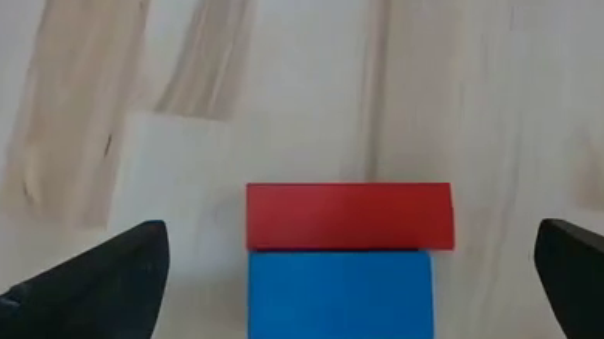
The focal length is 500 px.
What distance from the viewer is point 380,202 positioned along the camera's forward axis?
0.593 ft

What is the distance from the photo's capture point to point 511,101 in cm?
20.5

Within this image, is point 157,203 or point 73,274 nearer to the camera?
point 73,274

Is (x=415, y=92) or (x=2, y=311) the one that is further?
(x=415, y=92)

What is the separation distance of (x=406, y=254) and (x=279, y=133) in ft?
0.23

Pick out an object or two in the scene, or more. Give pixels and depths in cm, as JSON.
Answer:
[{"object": "red block", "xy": [350, 214], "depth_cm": 17.9}, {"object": "blue block", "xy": [339, 296], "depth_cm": 16.3}]

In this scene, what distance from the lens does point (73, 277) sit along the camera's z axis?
0.08 m

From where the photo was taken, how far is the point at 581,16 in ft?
0.69

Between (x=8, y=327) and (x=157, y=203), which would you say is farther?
(x=157, y=203)

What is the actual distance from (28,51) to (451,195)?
0.18 meters

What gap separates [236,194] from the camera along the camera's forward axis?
19.7 cm

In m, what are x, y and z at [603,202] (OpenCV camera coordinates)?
(0.122, 0.013, 0.198)

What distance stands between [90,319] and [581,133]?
0.20 meters

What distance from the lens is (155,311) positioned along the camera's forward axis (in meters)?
0.10

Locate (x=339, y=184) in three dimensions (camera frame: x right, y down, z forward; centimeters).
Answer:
(1.4, 0.5, 18.2)

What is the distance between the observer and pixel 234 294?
191 mm

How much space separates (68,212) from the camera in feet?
0.64

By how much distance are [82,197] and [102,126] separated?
29 mm
